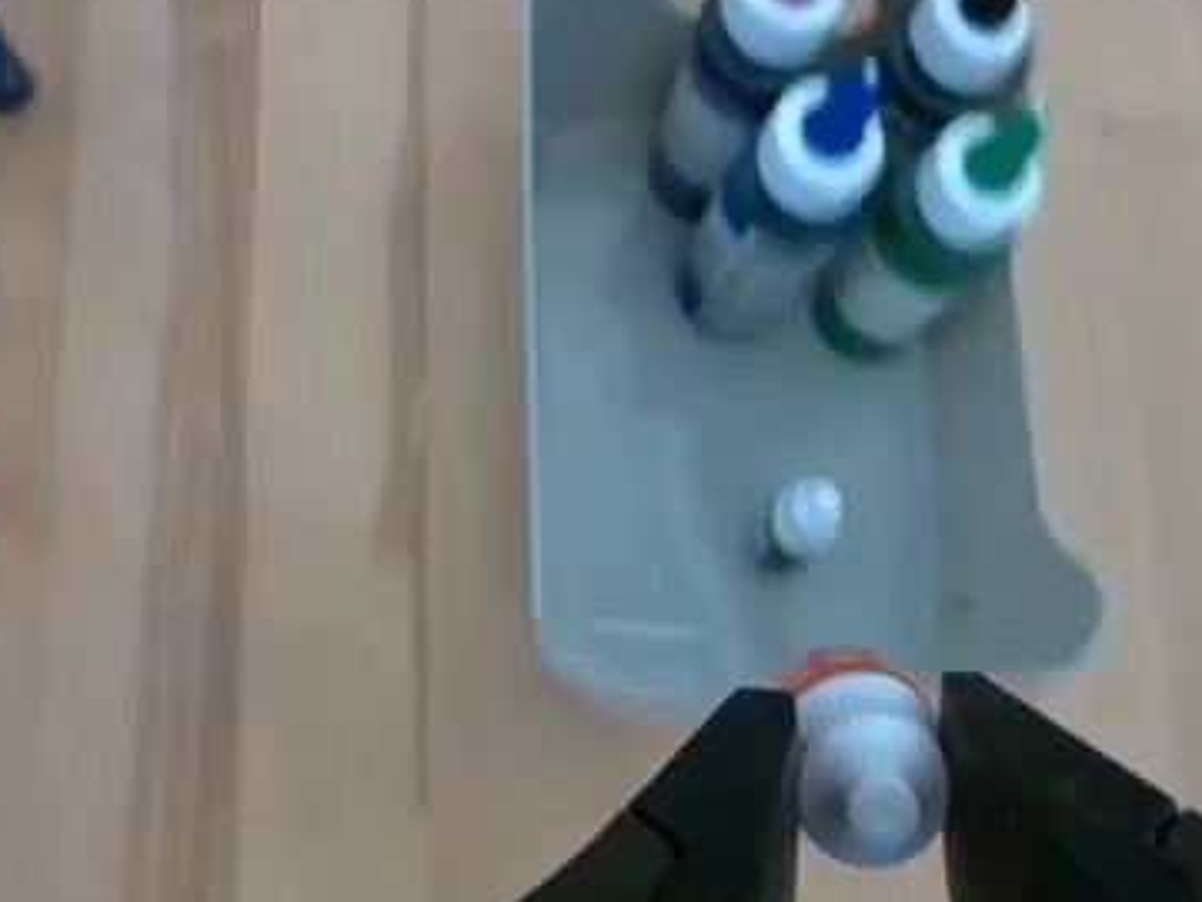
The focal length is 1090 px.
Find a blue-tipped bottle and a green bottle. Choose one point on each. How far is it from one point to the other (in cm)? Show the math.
Blue-tipped bottle: pixel (803, 175), depth ≈ 24.8 cm
Green bottle: pixel (949, 212), depth ≈ 26.0 cm
Offset in the image plane ≈ 3.6 cm
Depth offset = 26.0 - 24.8 = 1.2 cm
Straight-line distance = sqrt(offset in the image plane^2 + depth offset^2) = sqrt(3.6^2 + 1.2^2) = 3.8 cm
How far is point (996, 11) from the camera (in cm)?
25.6
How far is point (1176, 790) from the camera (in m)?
0.35
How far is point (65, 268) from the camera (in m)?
0.29
